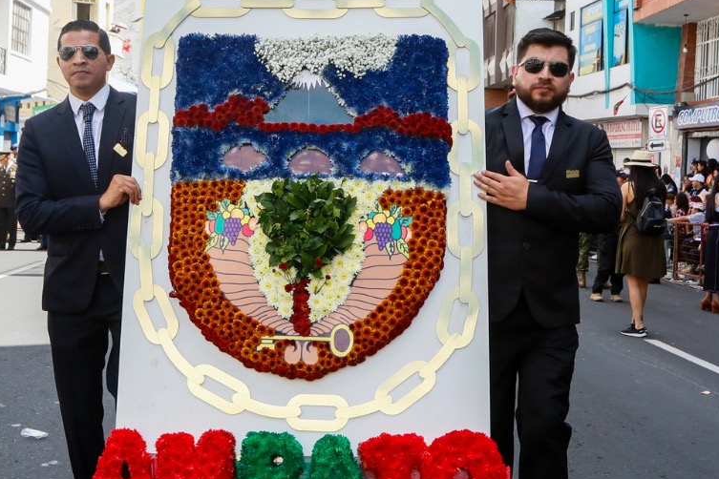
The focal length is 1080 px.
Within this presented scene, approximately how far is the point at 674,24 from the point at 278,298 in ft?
94.1

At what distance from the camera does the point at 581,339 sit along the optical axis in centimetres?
1104

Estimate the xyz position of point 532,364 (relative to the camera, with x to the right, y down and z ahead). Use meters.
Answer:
(0.67, 0.48, 4.20)

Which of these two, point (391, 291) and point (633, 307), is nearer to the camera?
point (391, 291)

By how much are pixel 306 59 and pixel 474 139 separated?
69 centimetres

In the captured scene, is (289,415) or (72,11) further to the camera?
(72,11)

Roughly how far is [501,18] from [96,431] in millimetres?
47082

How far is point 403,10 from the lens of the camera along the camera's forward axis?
4039 mm

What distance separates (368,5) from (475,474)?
1.75m

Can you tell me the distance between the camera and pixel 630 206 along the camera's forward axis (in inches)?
513

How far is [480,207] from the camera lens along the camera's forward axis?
13.0 ft

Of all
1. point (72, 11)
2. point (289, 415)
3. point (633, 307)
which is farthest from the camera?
point (72, 11)

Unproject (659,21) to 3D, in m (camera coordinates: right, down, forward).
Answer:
(8.39, -6.11, 30.07)

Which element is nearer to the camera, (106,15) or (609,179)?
(609,179)

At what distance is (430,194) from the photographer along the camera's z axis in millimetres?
3984

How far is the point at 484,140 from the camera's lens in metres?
4.01

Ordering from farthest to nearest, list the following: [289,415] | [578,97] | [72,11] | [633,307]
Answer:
[72,11] → [578,97] → [633,307] → [289,415]

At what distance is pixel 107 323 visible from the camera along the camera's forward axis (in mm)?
4352

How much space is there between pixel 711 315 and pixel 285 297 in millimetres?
10775

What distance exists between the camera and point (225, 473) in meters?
3.82

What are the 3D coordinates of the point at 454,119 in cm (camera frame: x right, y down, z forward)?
(35, -45, 400)

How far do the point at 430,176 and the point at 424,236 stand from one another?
223mm

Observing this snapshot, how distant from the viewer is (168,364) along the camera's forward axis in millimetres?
3949
